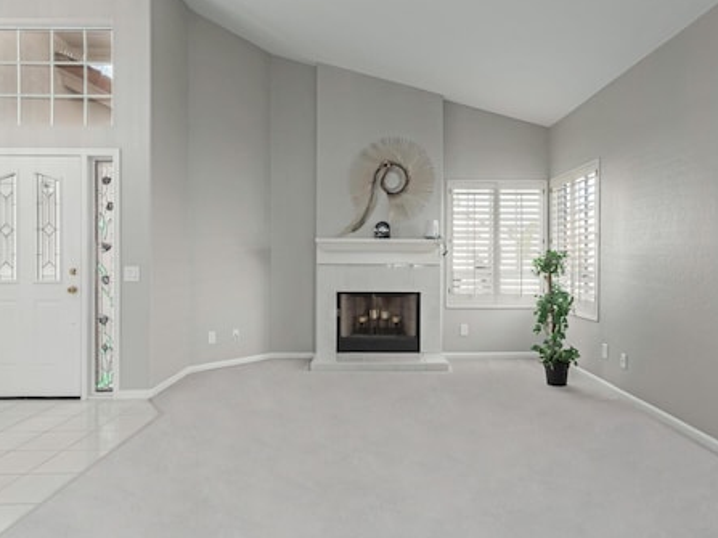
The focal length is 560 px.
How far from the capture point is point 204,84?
5.80m

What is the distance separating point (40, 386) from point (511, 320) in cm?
473

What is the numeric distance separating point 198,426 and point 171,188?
7.39ft

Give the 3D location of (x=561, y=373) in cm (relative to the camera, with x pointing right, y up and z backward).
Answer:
(184, -95, -509)

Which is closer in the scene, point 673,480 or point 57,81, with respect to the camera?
point 673,480

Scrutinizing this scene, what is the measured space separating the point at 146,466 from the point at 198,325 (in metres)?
2.75

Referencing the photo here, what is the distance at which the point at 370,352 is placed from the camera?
6197 millimetres

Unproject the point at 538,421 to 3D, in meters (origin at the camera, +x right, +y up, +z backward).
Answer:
(1.29, -1.09, -4.02)

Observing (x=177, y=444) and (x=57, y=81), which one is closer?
(x=177, y=444)

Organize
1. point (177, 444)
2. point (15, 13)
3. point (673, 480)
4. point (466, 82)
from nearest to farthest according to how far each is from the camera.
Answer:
point (673, 480)
point (177, 444)
point (15, 13)
point (466, 82)

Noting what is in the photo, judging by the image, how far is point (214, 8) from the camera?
5454mm

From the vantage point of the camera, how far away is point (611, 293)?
4.86 meters

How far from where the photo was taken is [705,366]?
347cm

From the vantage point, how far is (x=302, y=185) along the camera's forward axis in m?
6.45

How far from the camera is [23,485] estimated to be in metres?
2.95

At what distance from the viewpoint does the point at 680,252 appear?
376cm

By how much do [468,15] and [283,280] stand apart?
3.48 meters

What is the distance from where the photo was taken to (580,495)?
274cm

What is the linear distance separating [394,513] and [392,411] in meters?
1.76

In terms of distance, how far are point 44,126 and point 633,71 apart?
4.83m

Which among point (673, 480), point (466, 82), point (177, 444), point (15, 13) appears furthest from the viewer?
point (466, 82)

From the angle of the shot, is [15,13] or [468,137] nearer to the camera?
[15,13]

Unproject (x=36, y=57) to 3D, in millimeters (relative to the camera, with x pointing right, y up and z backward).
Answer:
(-2754, 1813, -4849)
